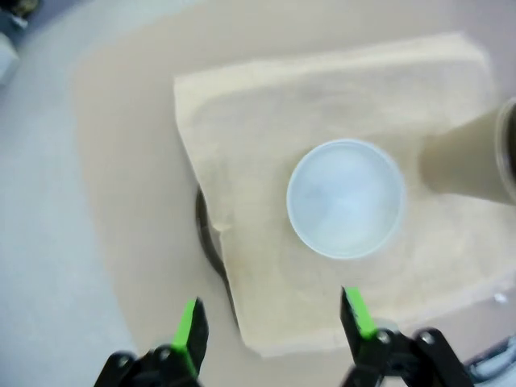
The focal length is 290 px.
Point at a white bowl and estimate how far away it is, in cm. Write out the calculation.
Position in the image: (347, 193)
Opposite edges: (346, 139), (346, 259)
Apparent size = 259 - 139 = 120 px
Real size: about 12.9 cm
Distance from the camera = focal length * real size / apparent size = 290 * 12.9 / 120 = 31.2 cm
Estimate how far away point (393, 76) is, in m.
0.308
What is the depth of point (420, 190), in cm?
32.1
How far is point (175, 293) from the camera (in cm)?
32.8
